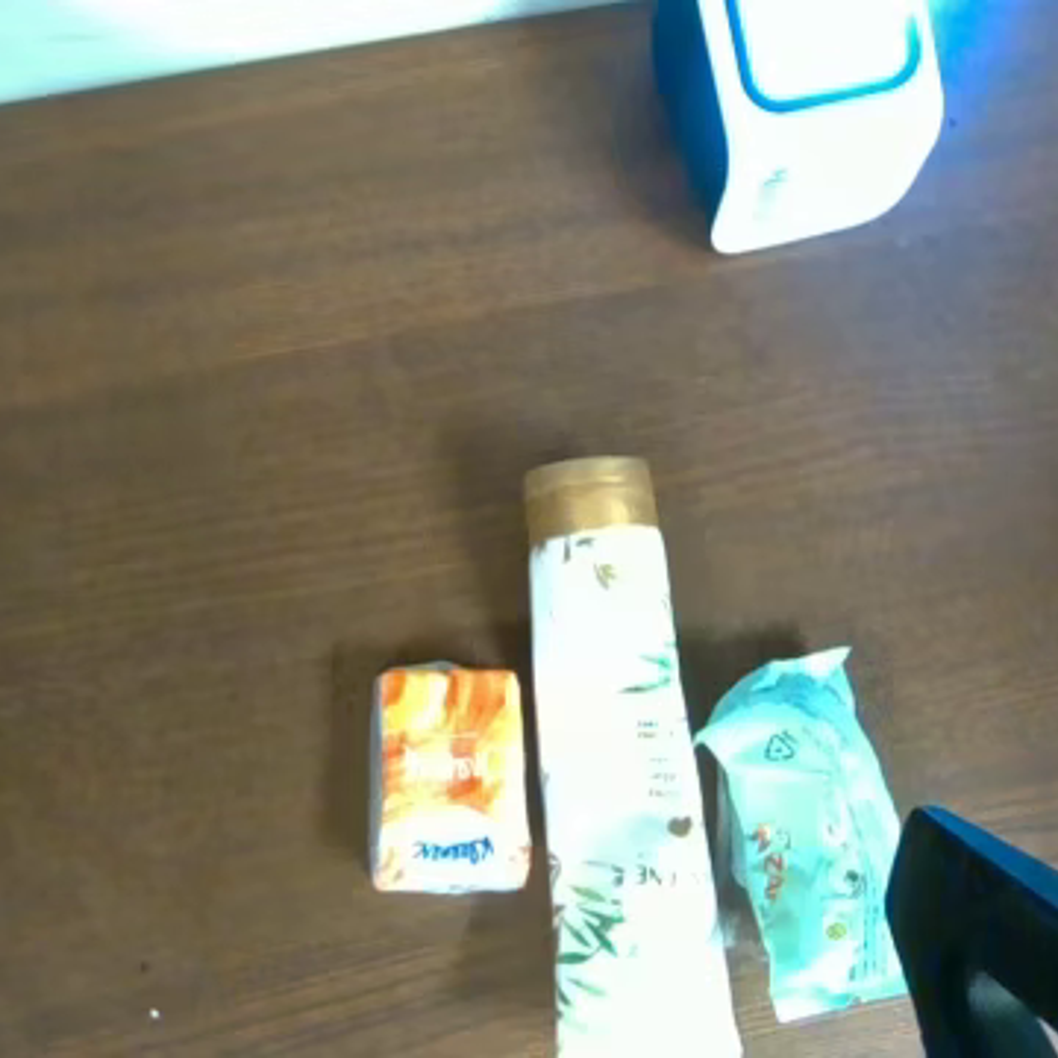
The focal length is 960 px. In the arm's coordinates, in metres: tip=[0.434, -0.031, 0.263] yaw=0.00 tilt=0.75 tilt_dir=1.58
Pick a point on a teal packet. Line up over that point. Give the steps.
Teal packet: at (806, 821)
Where the gripper would land: (423, 831)
Error right in the picture ≈ 0.126 m
Error up in the picture ≈ 0.004 m
Picture right, in the arm's axes = (cos(yaw), sin(yaw)) = (cos(0.00), sin(0.00)) = (1.000, 0.000)
Picture up, in the arm's axes = (-sin(yaw), cos(yaw)) = (0.000, 1.000)
Move = error right · picture right + error up · picture up = 0.126 · (1.000, 0.000) + 0.004 · (0.000, 1.000) = (0.126, 0.004) m
Target = tip + move = (0.434, -0.031) + (0.126, 0.004) = (0.560, -0.027) m
Distance to move = √(0.126² + 0.004²) = 0.126 m
Lined up before the move (within 0.02 m)? 0.126 ≥ 0.02, so no
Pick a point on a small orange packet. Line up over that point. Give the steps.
Small orange packet: at (454, 841)
Where the gripper would land: (423, 831)
Error right in the picture ≈ 0.011 m
Error up in the picture ≈ -0.004 m
Picture right, in the arm's axes = (cos(yaw), sin(yaw)) = (cos(0.00), sin(0.00)) = (1.000, 0.000)
Picture up, in the arm's axes = (-sin(yaw), cos(yaw)) = (0.000, 1.000)
Move = error right · picture right + error up · picture up = 0.011 · (1.000, 0.000) + (-0.004) · (0.000, 1.000) = (0.011, -0.004) m
Target = tip + move = (0.434, -0.031) + (0.011, -0.004) = (0.445, -0.035) m
Distance to move = √(0.011² + (-0.004)²) = 0.012 m
Lined up before the move (within 0.02 m)? 0.012 < 0.02, so yes
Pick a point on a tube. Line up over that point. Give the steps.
Tube: at (642, 974)
Where the gripper would land: (423, 831)
Error right in the picture ≈ 0.072 m
Error up in the picture ≈ -0.044 m
Picture right, in the arm's axes = (cos(yaw), sin(yaw)) = (cos(0.00), sin(0.00)) = (1.000, 0.000)
Picture up, in the arm's axes = (-sin(yaw), cos(yaw)) = (0.000, 1.000)
Move = error right · picture right + error up · picture up = 0.072 · (1.000, 0.000) + (-0.044) · (0.000, 1.000) = (0.072, -0.044) m
Target = tip + move = (0.434, -0.031) + (0.072, -0.044) = (0.506, -0.075) m
Distance to move = √(0.072² + (-0.044)²) = 0.084 m
Lined up before the move (within 0.02 m)? 0.084 ≥ 0.02, so no
